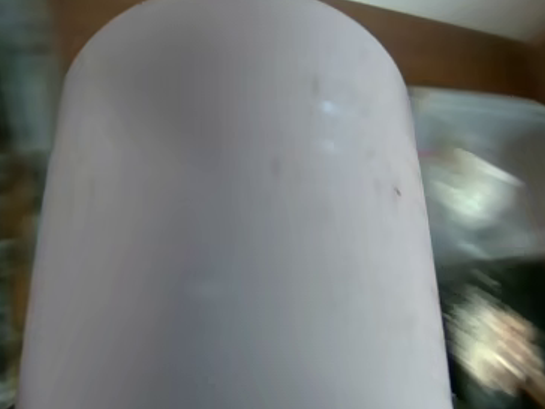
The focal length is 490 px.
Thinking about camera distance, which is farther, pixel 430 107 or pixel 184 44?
pixel 430 107

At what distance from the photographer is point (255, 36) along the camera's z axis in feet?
0.249

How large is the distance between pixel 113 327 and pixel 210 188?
2.3 cm

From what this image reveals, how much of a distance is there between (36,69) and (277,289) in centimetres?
30.2

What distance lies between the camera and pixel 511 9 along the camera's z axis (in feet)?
2.858

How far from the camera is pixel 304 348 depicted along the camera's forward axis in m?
0.063

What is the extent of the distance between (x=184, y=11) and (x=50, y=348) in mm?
54

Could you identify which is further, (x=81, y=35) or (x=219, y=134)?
(x=81, y=35)

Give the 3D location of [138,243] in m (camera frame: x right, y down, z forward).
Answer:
(-0.018, 0.005, 0.065)

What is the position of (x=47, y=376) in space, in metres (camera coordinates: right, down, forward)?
(-0.031, 0.024, 0.065)

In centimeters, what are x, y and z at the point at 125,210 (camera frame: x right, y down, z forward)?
(-2.1, 0.1, 6.7)

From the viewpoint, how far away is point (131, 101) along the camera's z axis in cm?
7.2

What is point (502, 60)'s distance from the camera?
924 mm

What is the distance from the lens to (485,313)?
2.058 feet

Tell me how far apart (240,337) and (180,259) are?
0.013 m

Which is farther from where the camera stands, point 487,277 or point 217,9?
point 487,277

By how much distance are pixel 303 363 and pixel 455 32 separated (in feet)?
3.000

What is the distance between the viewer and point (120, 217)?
0.067 meters

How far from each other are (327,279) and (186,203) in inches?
0.86

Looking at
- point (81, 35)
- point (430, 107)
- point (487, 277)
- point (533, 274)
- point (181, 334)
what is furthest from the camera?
point (533, 274)

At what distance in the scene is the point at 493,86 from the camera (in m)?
0.870

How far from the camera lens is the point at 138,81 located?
73 millimetres

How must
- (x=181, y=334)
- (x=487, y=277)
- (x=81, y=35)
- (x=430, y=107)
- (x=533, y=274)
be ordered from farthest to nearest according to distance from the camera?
(x=533, y=274), (x=487, y=277), (x=430, y=107), (x=81, y=35), (x=181, y=334)
